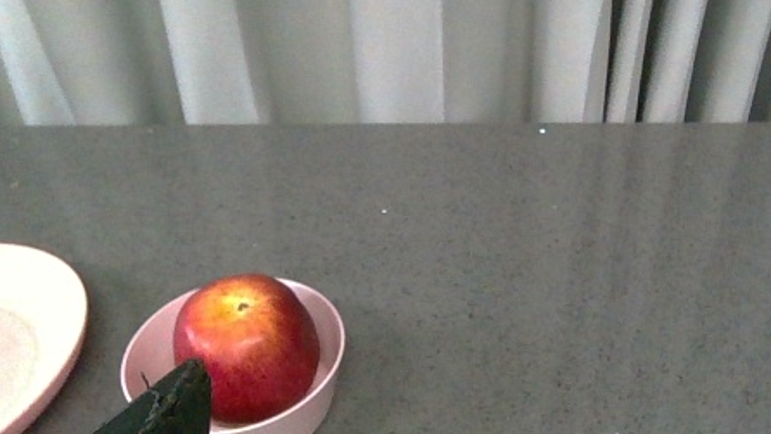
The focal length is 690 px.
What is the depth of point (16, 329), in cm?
44.8
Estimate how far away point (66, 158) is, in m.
0.664
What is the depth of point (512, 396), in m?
0.405
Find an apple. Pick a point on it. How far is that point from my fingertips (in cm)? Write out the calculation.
Where the fingertips would meet: pixel (492, 379), depth ≈ 10.0 cm
Apple: pixel (242, 324), depth ≈ 34.9 cm
Ahead = object depth - fingertip depth = 34.9 - 10.0 = 24.9 cm
Right of the fingertips ≈ -10.7 cm
Down from the fingertips ≈ 2.8 cm
Straight-line distance = √(ahead² + right² + down²) = √(24.9² + (-10.7)² + 2.8²) = 27.2 cm
